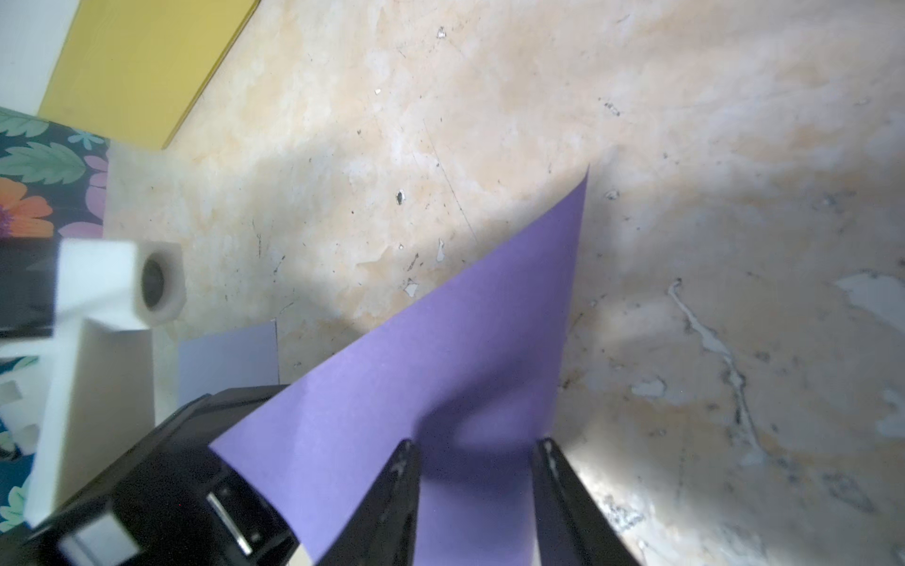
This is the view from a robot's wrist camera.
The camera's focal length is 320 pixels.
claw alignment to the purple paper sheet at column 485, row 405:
0.6 cm to the right, 0.6 cm up
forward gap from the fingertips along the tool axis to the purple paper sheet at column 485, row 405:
1.3 cm
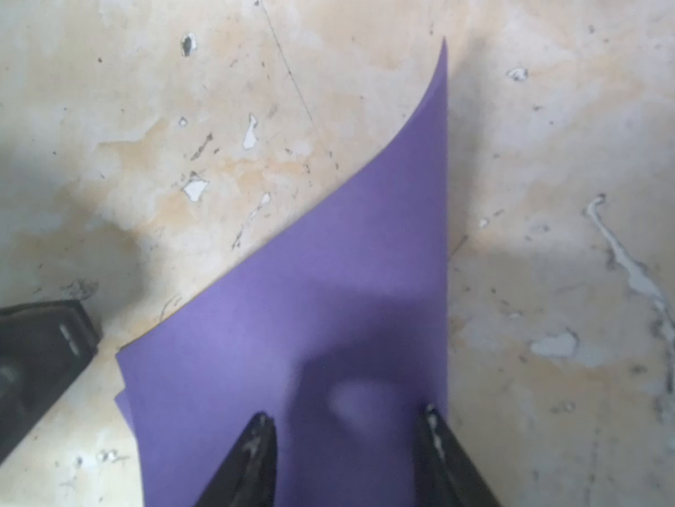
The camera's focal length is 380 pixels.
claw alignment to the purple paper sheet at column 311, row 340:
0.6 cm to the left, 1.4 cm up
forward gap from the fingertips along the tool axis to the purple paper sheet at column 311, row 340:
1.6 cm
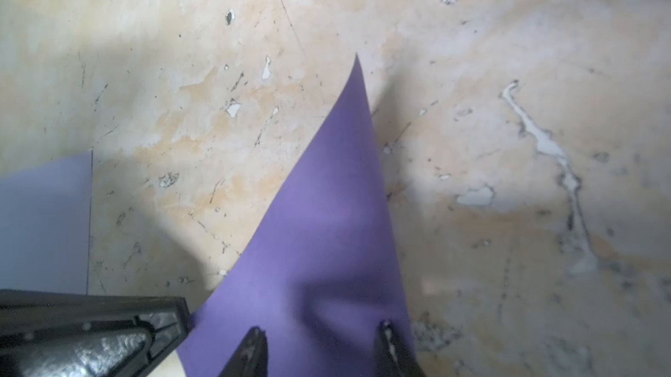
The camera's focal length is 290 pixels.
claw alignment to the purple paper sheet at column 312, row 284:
0.0 cm to the left, 0.9 cm up
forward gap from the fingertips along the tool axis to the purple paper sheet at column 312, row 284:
1.5 cm
